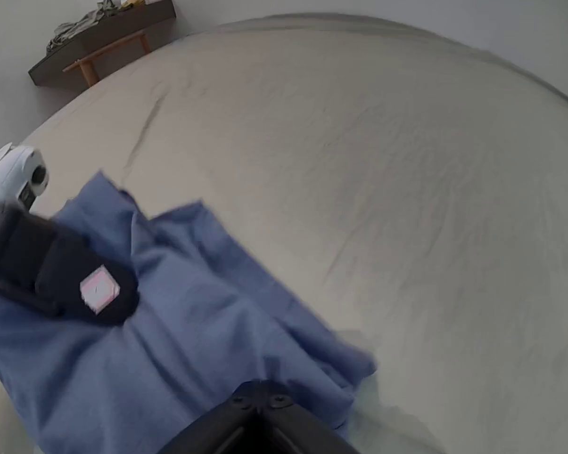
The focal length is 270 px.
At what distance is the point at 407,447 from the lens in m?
0.101

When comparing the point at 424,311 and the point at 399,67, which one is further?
the point at 399,67

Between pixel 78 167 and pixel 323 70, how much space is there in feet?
1.404

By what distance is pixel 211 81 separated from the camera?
0.448 metres

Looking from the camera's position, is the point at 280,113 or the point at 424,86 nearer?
the point at 280,113

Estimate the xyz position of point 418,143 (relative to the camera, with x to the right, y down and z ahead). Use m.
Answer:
(0.149, -0.097, 0.269)

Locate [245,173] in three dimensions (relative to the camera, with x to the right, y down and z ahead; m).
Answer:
(-0.035, -0.051, 0.249)

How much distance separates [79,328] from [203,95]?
39.2 cm

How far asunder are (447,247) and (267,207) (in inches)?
5.75

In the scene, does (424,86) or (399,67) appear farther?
(399,67)

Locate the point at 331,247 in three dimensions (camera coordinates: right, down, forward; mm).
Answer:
(34, 14, 189)

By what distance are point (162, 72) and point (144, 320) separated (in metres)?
0.669

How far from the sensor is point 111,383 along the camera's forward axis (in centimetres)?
11.4

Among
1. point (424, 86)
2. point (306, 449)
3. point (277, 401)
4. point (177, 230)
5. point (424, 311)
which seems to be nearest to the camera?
point (306, 449)

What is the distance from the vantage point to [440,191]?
219 mm

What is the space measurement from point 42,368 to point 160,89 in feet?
1.751

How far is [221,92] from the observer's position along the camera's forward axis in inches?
15.69

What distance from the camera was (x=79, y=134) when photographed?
0.413m

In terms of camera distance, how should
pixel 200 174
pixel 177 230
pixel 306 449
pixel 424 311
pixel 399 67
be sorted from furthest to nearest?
pixel 399 67, pixel 200 174, pixel 177 230, pixel 424 311, pixel 306 449

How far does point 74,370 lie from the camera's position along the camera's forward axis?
11.8 centimetres

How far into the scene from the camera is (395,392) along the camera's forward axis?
4.83 inches

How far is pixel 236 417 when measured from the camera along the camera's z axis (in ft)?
0.228

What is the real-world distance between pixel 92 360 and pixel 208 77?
1.680 ft
